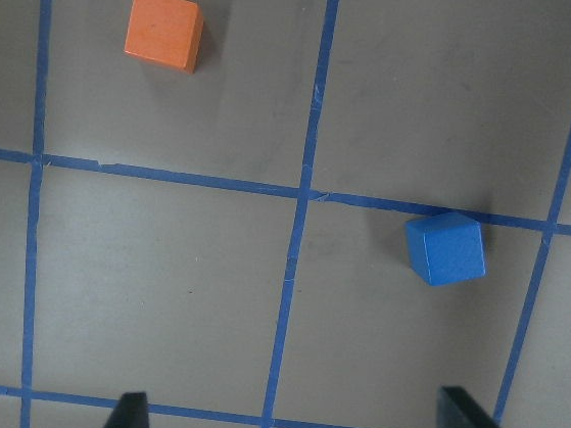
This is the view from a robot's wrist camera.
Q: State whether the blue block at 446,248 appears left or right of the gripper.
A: right
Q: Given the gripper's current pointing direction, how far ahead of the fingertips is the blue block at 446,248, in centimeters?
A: 24.5
